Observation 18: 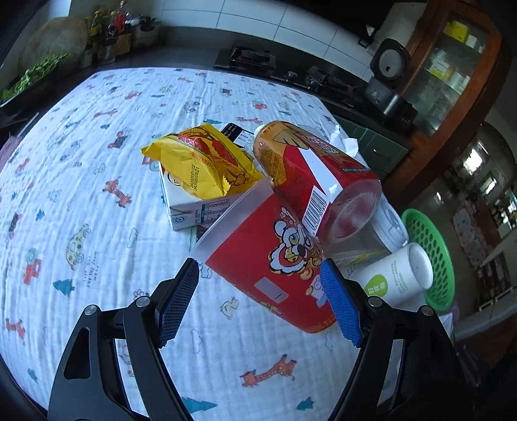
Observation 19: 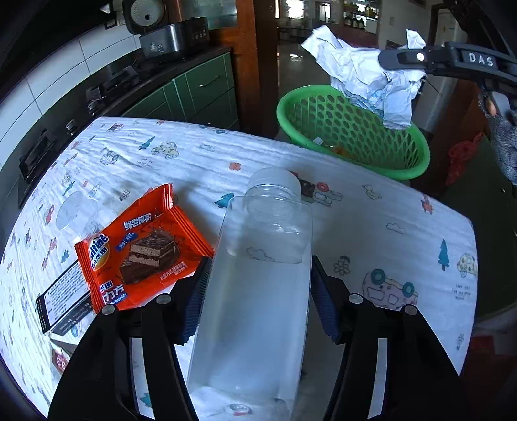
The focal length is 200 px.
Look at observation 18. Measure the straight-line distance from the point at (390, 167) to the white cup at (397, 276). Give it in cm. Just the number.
112.3
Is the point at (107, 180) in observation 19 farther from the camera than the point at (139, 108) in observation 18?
no
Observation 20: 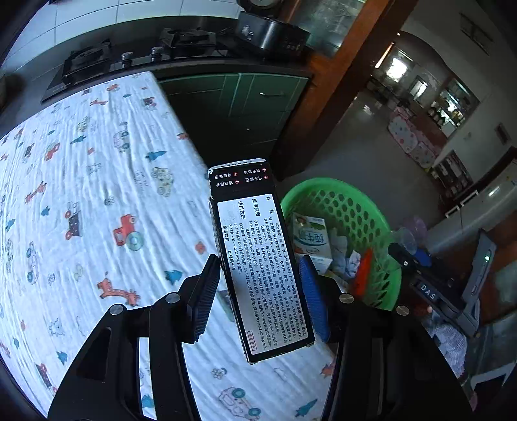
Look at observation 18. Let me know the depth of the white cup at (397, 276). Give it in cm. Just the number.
14.6
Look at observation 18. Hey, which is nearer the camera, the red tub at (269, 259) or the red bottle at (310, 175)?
red tub
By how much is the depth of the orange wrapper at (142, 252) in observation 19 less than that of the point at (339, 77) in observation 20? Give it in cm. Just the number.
59.3
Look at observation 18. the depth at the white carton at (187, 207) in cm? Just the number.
16.4
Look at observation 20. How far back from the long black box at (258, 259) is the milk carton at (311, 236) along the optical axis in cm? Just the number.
20.7
